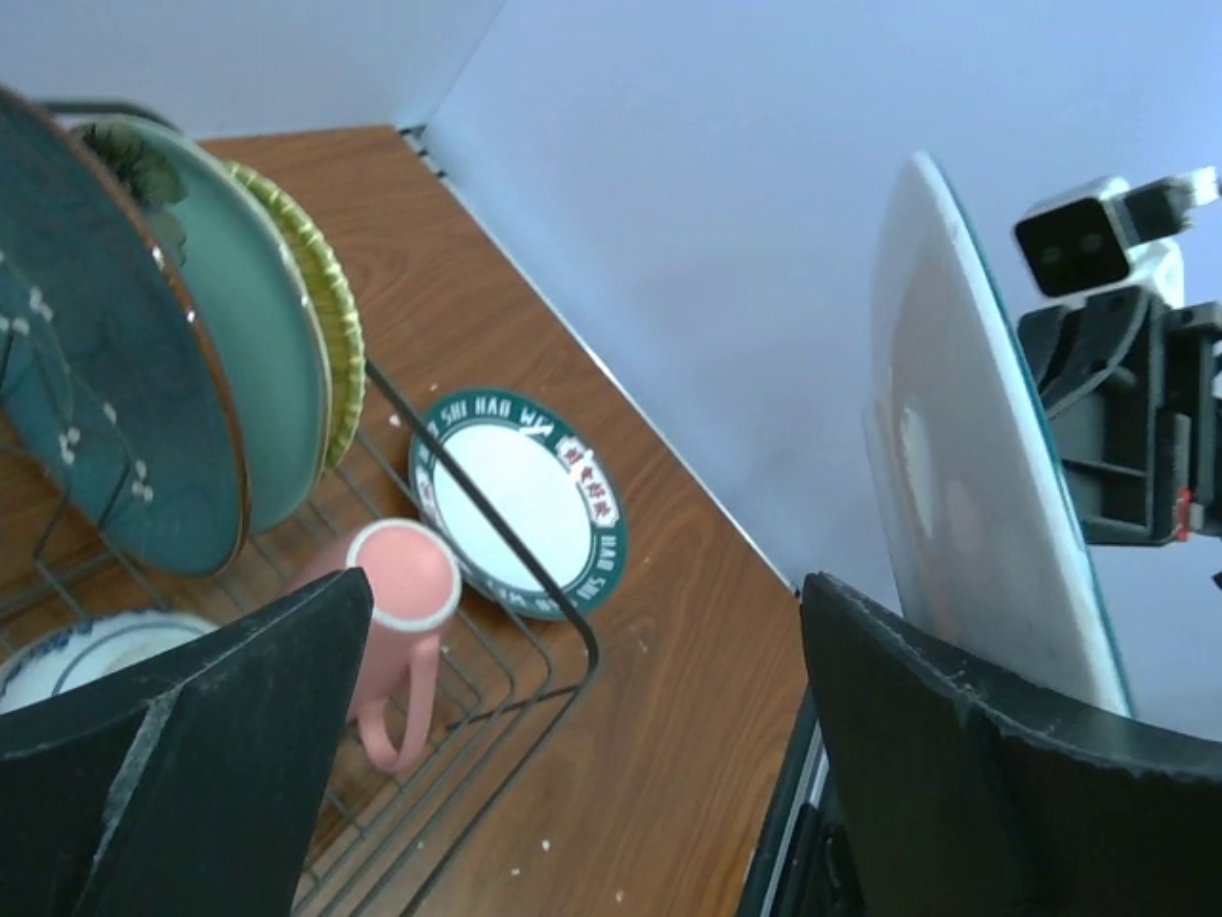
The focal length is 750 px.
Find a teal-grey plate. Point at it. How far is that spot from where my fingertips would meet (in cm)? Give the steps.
Where the fingertips would meet: pixel (582, 587), depth ≈ 14.8 cm
Teal-grey plate: pixel (239, 268), depth ≈ 30.4 cm
Forward = object depth − fingertip depth = 30.4 − 14.8 = 15.6 cm
Right of the fingertips ≈ -15.0 cm
Down from the fingertips ≈ -10.5 cm
Straight-line distance = √(forward² + right² + down²) = √(15.6² + (-15.0)² + (-10.5)²) = 24.1 cm
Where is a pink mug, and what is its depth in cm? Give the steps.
Pixel: (405, 558)
Edges: (353, 533), (433, 705)
Apparent size = √((433 − 353)² + (705 − 533)²) = 190 px
Physical size ≈ 9.0 cm
Depth = focal length × physical size ÷ apparent size = 750 × 9.0 ÷ 190 = 35.5 cm
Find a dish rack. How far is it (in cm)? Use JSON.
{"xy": [516, 673], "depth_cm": 51.7}
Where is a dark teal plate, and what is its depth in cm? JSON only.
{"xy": [117, 400], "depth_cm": 33.7}
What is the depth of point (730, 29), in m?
0.659
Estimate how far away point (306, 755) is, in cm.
11.7
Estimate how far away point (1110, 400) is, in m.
0.283
